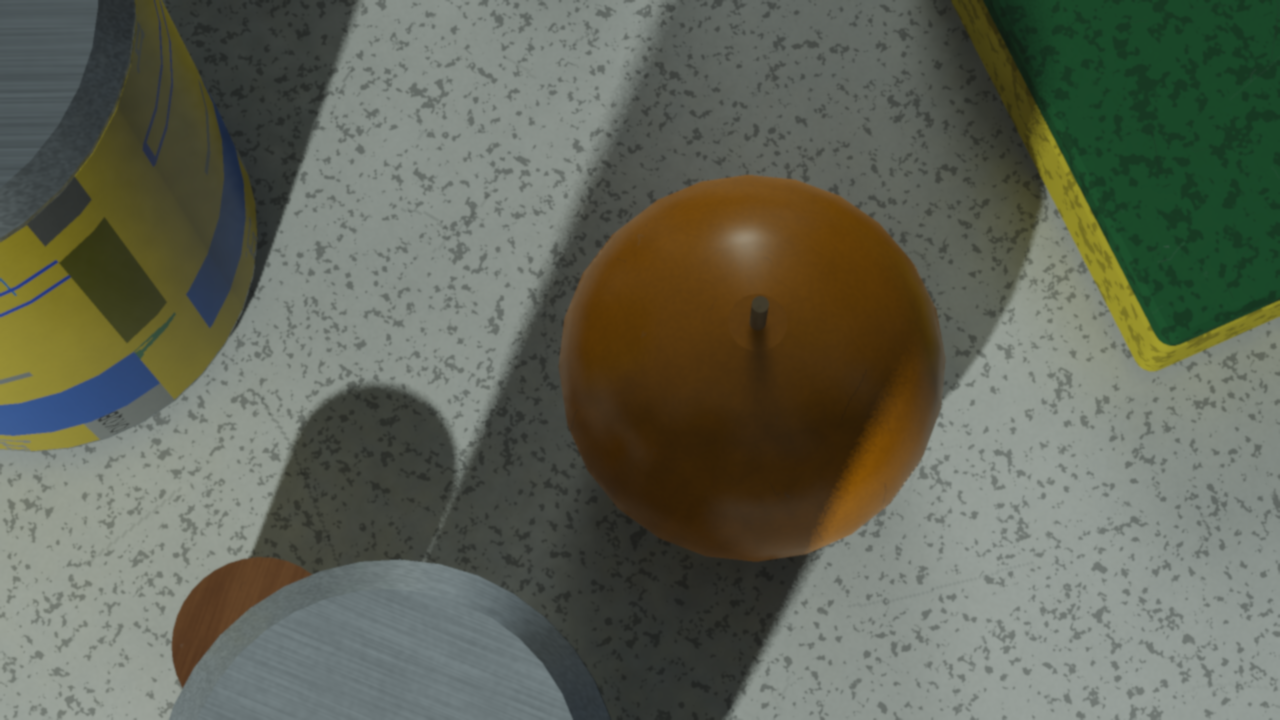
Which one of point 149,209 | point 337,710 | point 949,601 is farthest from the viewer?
point 949,601

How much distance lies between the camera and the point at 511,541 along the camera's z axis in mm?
417

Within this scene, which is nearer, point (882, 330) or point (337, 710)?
point (337, 710)

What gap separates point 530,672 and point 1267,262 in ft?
0.581

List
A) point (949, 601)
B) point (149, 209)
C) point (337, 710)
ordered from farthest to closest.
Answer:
point (949, 601) > point (149, 209) > point (337, 710)

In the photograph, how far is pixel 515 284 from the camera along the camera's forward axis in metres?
0.428

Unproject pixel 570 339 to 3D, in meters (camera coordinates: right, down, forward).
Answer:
(-0.011, -0.003, 0.385)

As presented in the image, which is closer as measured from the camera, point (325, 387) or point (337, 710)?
point (337, 710)

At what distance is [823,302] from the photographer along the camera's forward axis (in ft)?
1.211

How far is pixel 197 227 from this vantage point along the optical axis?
14.96 inches

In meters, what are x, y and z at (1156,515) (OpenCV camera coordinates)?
(0.087, 0.026, 0.417)

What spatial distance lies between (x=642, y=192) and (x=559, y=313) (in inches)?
1.03

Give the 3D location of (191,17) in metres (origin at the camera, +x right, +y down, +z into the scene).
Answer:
(-0.080, -0.061, 0.441)

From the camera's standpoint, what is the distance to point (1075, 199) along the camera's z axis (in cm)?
41.6

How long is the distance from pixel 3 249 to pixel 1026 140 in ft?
0.610

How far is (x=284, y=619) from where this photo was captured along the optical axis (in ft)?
0.916

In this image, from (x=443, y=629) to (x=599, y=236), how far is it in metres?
0.161

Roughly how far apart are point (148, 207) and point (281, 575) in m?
0.063

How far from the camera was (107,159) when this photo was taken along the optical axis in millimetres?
330

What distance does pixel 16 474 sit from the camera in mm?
421

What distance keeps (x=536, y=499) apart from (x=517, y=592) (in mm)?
16

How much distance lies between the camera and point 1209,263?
0.402 meters
